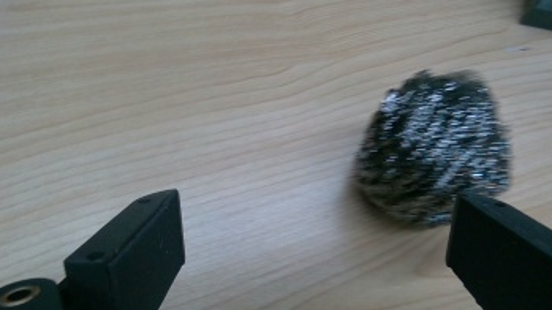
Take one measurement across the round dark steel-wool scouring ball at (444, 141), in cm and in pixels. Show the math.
Actual size ≈ 5.6 cm
Edges: (361, 187), (495, 113)
Size in the image = √((495 - 361)² + (187 - 113)²) = 153 px
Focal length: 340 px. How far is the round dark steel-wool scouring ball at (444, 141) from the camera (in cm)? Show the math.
Distance from the camera = focal length · actual size / size in the image = 340 · 5.6 / 153 = 12.4 cm
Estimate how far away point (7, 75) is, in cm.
18.4
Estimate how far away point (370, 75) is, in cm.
20.1
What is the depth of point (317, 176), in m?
0.166
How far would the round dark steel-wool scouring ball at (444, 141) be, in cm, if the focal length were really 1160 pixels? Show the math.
Distance from the camera = focal length · actual size / size in the image = 1160 · 5.6 / 153 = 42.5 cm
